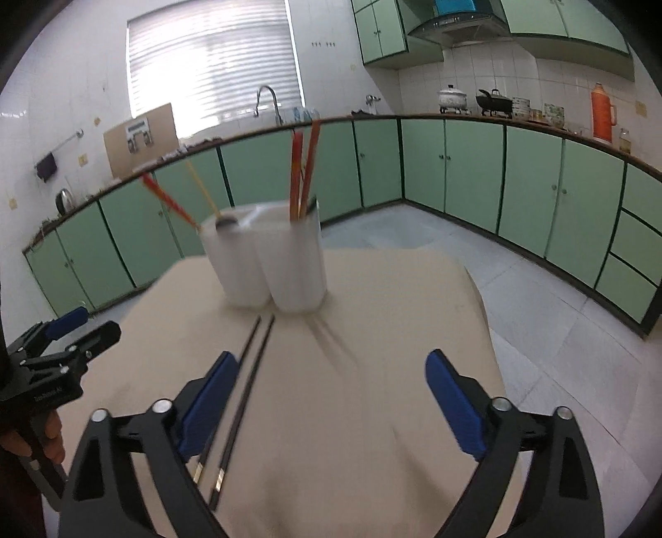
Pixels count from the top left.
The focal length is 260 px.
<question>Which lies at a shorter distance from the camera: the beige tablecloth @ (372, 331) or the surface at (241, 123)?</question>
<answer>the beige tablecloth @ (372, 331)</answer>
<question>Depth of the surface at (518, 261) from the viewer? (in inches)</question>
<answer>46.3 inches</answer>
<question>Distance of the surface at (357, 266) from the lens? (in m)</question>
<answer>0.392 metres</answer>
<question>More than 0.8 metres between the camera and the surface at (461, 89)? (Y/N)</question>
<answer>Y</answer>
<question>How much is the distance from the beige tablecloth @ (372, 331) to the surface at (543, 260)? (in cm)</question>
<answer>142.3 centimetres</answer>
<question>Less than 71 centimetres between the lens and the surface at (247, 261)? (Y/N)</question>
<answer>Y</answer>
